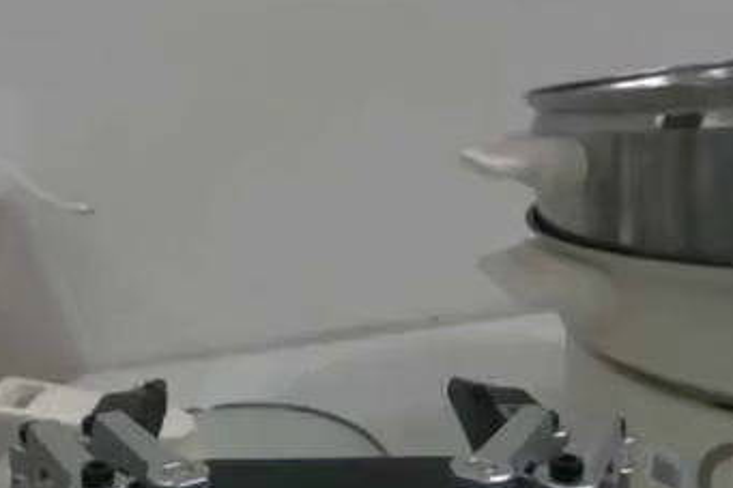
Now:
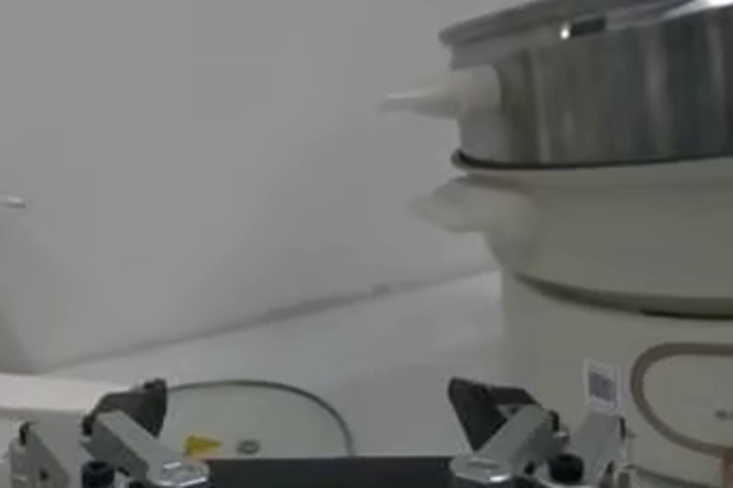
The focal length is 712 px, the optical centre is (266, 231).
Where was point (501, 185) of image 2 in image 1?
[578, 259]
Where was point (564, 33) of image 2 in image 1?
[658, 122]
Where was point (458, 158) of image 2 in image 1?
[533, 217]
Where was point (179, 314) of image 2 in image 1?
[232, 328]
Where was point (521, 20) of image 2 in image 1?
[615, 103]
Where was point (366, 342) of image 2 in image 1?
[417, 378]
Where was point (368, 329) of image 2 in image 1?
[420, 363]
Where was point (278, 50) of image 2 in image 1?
[351, 76]
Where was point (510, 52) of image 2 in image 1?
[600, 132]
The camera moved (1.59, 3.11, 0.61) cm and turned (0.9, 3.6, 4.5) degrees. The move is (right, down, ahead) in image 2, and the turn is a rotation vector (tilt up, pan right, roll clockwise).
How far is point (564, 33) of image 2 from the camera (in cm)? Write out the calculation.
In image 1: (658, 122)
Lens distortion: small
With the camera's turn undone = (658, 122) rotated by (-0.9, -3.6, -4.5) degrees = (592, 109)
Disparity in y = 109 - 33 = 76 px
Pixels from centre = 109 - 231 = -122 px
Depth = (focal length * move down - pixels from centre * move ahead) / disparity = (712 * 3.11 - (-122) * 0.61) / 76 = (2214.32 - (-74.42)) / 76 = 2288.74 / 76 = 30.1 cm
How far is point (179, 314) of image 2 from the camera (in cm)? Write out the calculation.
In image 1: (232, 328)
Lens distortion: small
With the camera's turn undone = (232, 328) rotated by (-0.9, -3.6, -4.5) degrees = (195, 344)
Disparity in y = 344 - 314 = 30 px
Pixels from centre = 344 - 231 = 113 px
Depth = (focal length * move down - pixels from centre * move ahead) / disparity = (712 * 3.11 - 113 * 0.61) / 30 = (2214.32 - 68.93) / 30 = 2145.39 / 30 = 71.5 cm
